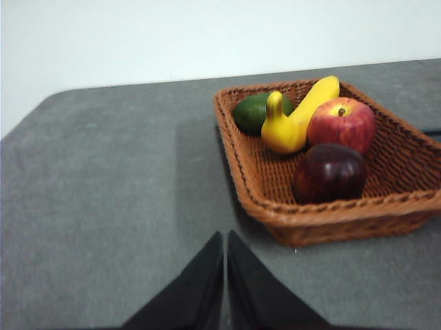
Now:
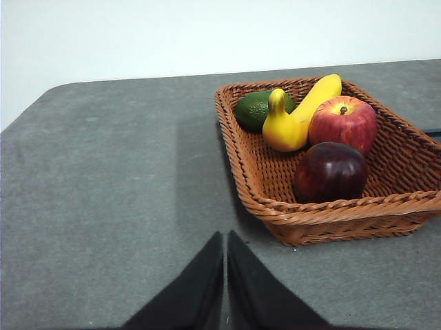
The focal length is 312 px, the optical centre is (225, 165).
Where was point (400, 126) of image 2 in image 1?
[398, 126]
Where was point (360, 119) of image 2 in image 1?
[358, 121]
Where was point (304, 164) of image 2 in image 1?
[303, 166]
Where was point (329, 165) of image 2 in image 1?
[327, 166]
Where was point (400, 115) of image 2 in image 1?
[398, 115]
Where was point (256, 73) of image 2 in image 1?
[255, 76]
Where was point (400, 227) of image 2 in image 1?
[400, 227]
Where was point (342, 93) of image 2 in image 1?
[340, 95]
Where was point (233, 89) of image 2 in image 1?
[232, 92]
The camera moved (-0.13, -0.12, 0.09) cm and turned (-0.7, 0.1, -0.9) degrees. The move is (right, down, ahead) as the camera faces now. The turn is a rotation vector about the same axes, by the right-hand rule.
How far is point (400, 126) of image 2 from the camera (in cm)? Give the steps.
In image 1: (398, 126)
Lens distortion: small
With the camera's turn undone = (398, 126) rotated by (0.7, -0.1, 0.9) degrees = (398, 125)
Disparity in x = 398 - 400 = -2 px, too small to triangulate
Estimated depth ~ 33.1 cm
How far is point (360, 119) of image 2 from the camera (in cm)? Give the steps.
In image 1: (358, 121)
Lens distortion: small
With the camera's turn undone = (358, 121) rotated by (0.7, -0.1, 0.9) degrees = (358, 119)
Disparity in x = 358 - 360 = -2 px, too small to triangulate
Estimated depth ~ 32.0 cm
